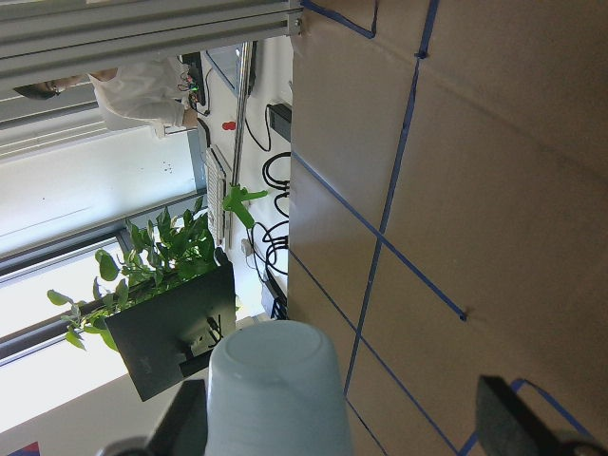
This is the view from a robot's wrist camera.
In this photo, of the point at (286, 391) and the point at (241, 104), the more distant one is the point at (241, 104).
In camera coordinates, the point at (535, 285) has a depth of 16.5 in.
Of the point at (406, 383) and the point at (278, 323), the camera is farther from the point at (406, 383).
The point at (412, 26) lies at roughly 17.1 in from the camera.
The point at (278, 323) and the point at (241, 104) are 29.1 in apart.
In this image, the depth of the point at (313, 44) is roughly 23.1 in.
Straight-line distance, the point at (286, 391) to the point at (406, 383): 22.6 in.
